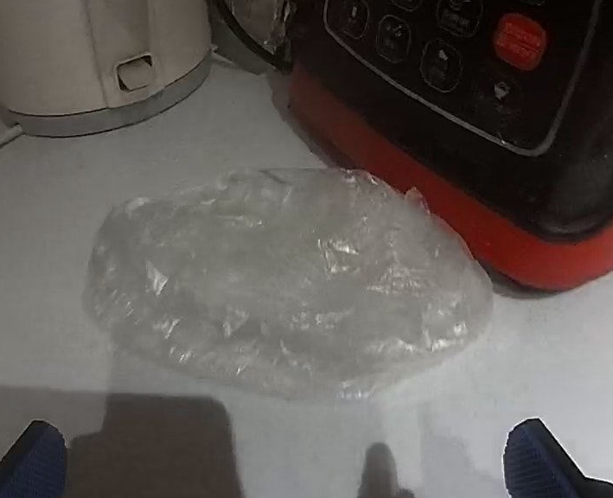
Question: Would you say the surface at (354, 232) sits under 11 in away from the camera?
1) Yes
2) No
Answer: 1)

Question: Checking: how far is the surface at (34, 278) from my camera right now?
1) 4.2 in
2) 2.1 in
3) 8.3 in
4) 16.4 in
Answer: 3)

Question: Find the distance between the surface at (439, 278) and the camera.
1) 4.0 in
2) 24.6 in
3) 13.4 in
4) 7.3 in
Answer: 4)

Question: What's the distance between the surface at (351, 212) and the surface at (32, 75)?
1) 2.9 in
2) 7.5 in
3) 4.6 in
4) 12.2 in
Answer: 2)

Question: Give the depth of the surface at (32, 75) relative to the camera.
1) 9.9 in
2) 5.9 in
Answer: 1)

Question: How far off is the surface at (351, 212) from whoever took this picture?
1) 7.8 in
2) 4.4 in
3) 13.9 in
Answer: 1)

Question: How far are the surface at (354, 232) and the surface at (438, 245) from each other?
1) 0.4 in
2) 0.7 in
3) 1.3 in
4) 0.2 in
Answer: 3)

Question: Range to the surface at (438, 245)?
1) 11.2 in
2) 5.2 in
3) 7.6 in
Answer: 3)

